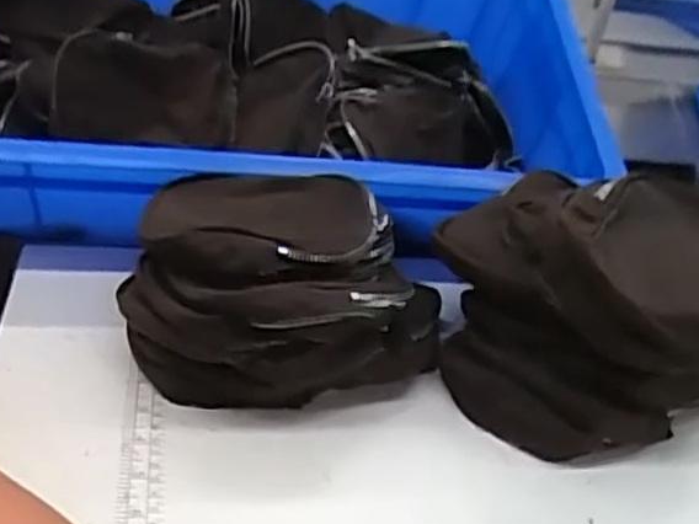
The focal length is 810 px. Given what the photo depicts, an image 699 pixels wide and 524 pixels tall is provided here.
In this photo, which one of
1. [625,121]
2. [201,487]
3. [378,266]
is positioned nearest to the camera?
[201,487]

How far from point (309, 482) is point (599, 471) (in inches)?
6.72

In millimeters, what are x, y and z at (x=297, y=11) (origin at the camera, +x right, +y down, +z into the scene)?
(-50, -239, 787)

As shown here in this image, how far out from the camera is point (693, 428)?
1.634 ft

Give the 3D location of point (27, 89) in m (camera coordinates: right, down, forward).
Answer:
(-0.253, -0.135, 0.641)

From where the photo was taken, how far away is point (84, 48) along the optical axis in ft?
2.121

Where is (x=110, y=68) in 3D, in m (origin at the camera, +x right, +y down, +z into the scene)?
(-0.192, -0.155, 0.658)

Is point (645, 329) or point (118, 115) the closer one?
point (645, 329)

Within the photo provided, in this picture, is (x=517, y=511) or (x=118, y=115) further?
(x=118, y=115)

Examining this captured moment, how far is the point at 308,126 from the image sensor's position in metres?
0.612

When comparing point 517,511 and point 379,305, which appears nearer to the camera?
point 517,511

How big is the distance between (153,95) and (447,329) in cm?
31.4

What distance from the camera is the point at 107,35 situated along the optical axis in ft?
2.152

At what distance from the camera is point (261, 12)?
797 mm

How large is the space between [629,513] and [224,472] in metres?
0.215

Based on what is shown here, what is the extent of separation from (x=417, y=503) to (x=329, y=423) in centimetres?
8.2

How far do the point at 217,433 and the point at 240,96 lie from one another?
33.7 centimetres

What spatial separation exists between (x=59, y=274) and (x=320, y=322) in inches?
8.45

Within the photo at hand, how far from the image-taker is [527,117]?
0.735 meters

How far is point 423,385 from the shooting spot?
1.632ft

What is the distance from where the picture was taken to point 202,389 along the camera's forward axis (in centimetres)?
44.7

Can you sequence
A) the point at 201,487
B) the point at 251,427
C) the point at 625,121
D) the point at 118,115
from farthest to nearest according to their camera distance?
the point at 625,121 > the point at 118,115 > the point at 251,427 > the point at 201,487

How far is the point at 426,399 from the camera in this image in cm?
48.8
